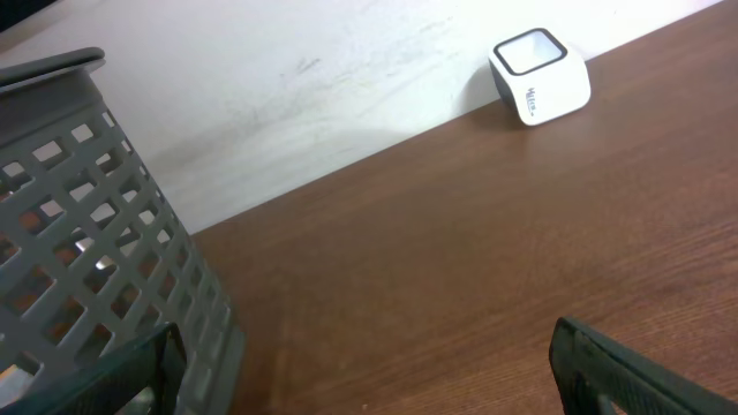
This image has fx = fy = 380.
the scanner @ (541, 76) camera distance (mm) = 460
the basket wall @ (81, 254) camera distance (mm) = 217
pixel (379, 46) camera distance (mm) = 552
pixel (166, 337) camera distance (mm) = 88
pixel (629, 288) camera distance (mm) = 261
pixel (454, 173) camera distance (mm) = 481
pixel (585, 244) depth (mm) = 307
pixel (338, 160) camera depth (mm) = 641
